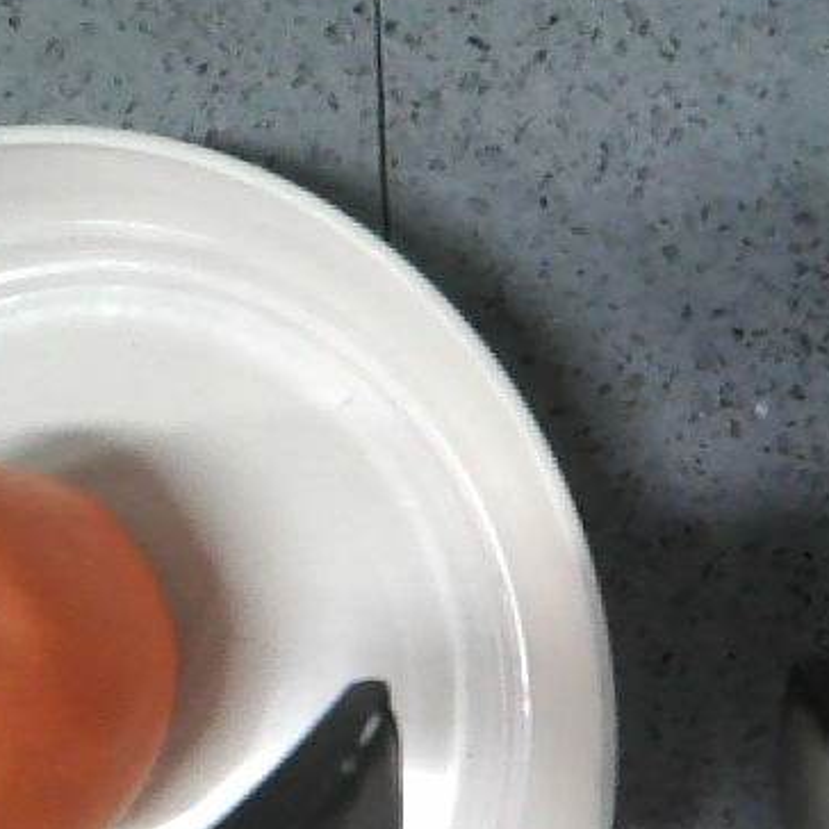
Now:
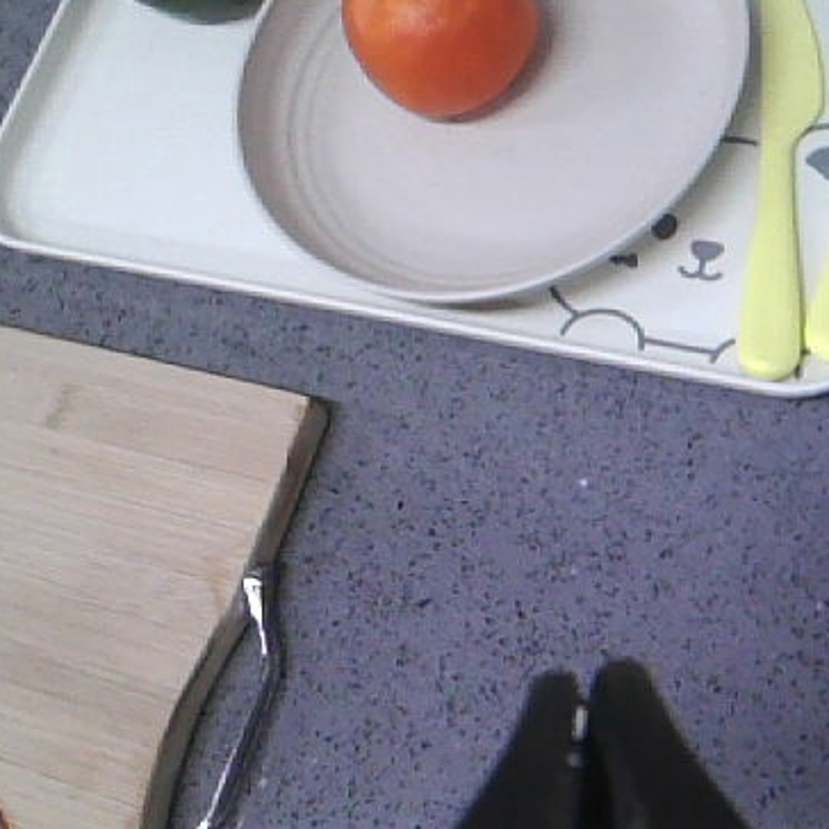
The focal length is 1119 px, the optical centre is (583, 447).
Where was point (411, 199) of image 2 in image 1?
out of view
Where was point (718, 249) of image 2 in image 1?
out of view
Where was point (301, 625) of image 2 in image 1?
out of view
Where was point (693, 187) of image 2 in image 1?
out of view
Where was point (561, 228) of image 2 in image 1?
out of view
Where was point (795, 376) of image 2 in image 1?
out of view
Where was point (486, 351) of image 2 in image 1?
out of view
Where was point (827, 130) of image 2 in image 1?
out of view
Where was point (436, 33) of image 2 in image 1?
out of view
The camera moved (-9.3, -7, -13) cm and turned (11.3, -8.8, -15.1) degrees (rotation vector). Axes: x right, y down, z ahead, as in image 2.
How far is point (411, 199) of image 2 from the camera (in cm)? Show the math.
Match in image 1: out of view, so can't triangulate
Depth by eye ≈ 43.5 cm
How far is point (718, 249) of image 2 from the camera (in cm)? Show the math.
Match in image 1: out of view, so can't triangulate
Depth by eye ≈ 40.1 cm
